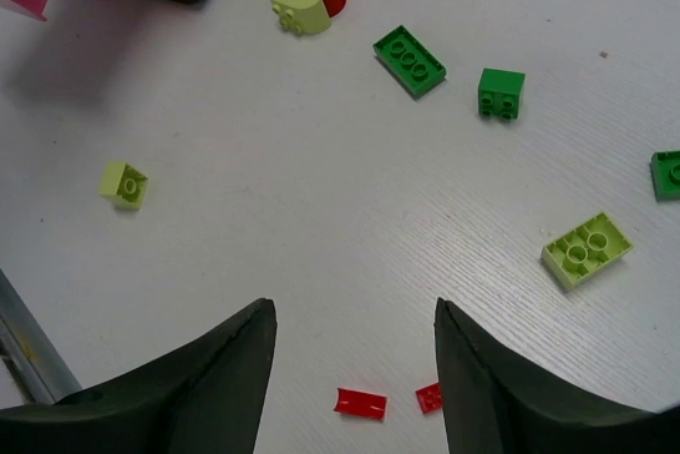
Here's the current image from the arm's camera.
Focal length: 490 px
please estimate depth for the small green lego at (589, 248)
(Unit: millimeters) 321 mm
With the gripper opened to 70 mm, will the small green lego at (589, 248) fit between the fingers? yes
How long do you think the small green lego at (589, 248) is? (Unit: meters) 0.051 m
